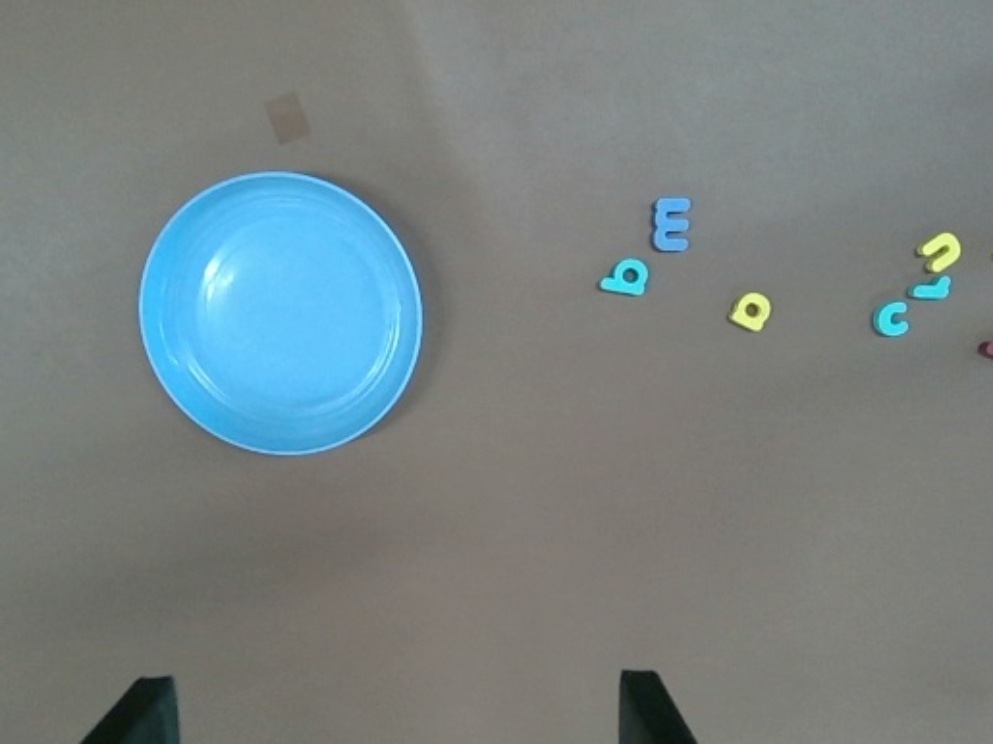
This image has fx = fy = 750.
Please say whether the blue plate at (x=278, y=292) lies to the right of the robot's hand. Answer yes or no.
=> no
How far away does the blue plate sit from the point where this was shot? Answer in a sentence.
=> Seen from the camera, the blue plate lies at a depth of 0.536 m.
